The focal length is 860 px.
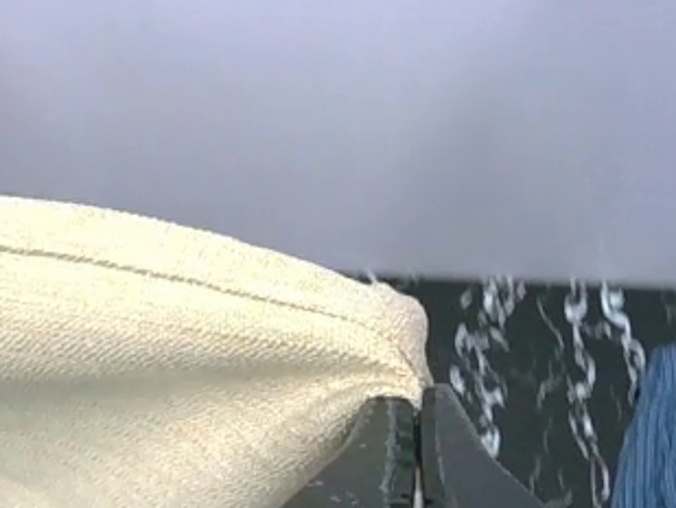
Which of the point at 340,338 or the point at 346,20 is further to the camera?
the point at 346,20

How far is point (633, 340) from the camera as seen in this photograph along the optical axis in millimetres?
825

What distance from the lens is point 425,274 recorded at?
2.964 ft

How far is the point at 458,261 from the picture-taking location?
0.89 meters

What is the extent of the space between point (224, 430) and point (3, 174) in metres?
0.78

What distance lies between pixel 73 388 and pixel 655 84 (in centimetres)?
65.4

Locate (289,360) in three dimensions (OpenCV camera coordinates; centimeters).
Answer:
(-0.8, 1.9, 15.0)

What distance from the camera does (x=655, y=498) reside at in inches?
26.53

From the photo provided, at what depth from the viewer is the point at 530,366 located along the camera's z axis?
2.658 feet

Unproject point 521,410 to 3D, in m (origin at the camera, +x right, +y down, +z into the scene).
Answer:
(0.170, 0.145, 0.775)

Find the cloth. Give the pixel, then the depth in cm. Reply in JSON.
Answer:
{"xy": [47, 388], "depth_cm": 16.5}

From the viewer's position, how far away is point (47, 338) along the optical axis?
156 millimetres

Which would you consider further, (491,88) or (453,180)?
(453,180)

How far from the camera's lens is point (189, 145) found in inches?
32.16

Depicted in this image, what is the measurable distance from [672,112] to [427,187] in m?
0.23

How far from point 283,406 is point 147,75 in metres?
0.65

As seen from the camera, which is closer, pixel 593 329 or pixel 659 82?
pixel 659 82

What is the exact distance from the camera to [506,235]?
0.85 metres
